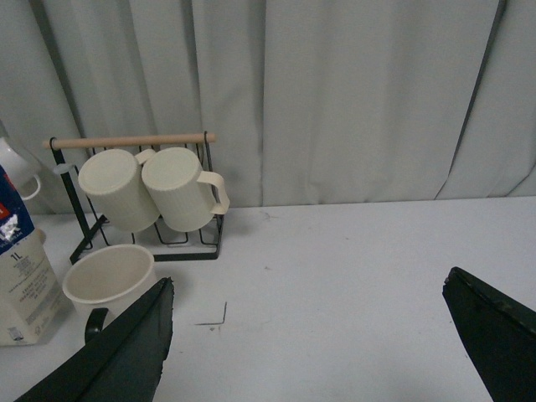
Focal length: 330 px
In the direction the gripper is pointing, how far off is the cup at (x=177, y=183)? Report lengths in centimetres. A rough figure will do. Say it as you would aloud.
Twenty-nine centimetres.

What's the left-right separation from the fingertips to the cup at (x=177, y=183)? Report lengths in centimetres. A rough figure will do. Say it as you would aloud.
Left twelve centimetres.

